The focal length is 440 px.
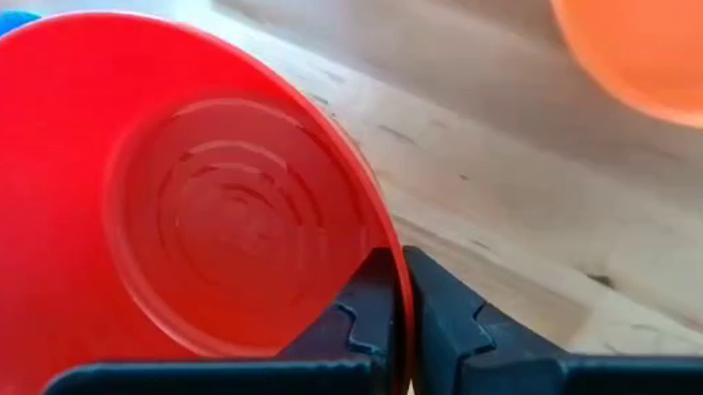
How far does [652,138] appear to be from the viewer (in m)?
0.200

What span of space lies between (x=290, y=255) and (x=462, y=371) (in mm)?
80

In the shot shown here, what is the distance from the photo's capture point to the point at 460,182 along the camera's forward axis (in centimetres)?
22.7

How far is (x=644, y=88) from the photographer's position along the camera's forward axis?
0.647 feet

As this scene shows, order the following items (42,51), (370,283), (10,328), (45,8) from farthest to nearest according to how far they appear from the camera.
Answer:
(45,8) > (10,328) > (42,51) > (370,283)

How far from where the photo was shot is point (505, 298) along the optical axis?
0.752ft

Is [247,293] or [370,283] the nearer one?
[370,283]

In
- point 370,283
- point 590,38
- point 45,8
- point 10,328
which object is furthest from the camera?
point 45,8

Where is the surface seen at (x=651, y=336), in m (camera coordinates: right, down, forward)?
(0.147, 0.068, 0.212)

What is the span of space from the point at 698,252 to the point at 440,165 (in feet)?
0.414

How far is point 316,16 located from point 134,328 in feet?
0.576

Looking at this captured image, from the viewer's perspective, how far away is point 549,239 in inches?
8.63

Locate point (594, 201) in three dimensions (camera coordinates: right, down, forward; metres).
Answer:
(0.118, 0.002, 0.211)

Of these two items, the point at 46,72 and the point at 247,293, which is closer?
the point at 46,72

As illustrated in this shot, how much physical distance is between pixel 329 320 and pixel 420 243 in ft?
0.571

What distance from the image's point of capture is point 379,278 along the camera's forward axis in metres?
0.085

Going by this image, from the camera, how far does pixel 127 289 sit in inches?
5.74

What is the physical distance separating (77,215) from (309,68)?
143 mm

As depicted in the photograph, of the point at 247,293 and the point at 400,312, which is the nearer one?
the point at 400,312

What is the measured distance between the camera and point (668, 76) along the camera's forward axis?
0.194 m

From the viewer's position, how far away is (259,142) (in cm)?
12.4

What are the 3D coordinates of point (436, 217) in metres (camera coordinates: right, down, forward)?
(0.045, 0.011, 0.233)

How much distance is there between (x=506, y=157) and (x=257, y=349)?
0.150 metres
